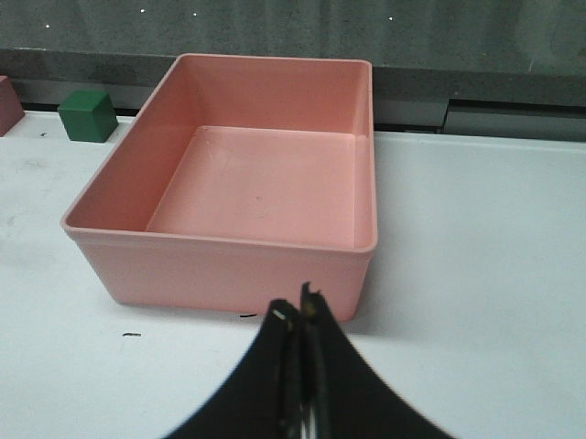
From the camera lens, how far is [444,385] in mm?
353

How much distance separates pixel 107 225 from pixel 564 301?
16.39 inches

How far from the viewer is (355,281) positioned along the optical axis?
347 millimetres

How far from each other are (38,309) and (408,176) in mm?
415

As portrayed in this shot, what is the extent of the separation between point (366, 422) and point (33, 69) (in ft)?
2.299

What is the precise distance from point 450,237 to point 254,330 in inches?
8.93

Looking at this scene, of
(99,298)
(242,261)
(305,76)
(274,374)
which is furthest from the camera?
(305,76)

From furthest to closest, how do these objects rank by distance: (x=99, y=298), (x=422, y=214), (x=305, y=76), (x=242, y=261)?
(x=305, y=76), (x=422, y=214), (x=99, y=298), (x=242, y=261)

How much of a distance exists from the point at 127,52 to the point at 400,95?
35.8cm

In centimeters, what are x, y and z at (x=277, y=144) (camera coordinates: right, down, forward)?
(-1.6, -8.6, 59.4)

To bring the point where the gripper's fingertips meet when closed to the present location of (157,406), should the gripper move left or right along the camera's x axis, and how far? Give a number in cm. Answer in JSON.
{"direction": "left", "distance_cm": 10.3}

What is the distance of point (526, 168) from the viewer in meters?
0.556

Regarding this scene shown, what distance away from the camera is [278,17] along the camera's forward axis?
2.232 ft

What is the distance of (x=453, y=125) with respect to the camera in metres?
0.609

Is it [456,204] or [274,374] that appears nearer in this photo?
[274,374]

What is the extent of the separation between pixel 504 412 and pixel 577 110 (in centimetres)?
41.7

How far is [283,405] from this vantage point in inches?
2.80

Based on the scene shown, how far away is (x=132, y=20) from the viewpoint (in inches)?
26.45

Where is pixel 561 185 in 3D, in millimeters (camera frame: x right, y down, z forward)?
(317, -28, 531)

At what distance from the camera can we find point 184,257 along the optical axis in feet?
1.140

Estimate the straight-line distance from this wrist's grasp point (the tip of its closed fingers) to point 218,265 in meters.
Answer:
0.242

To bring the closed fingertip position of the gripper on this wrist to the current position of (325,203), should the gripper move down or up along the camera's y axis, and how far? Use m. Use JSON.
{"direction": "up", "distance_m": 0.038}

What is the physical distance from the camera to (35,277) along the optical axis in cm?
43.7

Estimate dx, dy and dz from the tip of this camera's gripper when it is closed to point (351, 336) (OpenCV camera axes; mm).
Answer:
(49, 77, 269)

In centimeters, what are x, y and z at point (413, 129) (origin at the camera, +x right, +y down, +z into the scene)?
(17.0, -11.0, 62.4)

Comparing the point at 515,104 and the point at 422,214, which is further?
the point at 515,104

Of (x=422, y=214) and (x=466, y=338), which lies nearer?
(x=466, y=338)
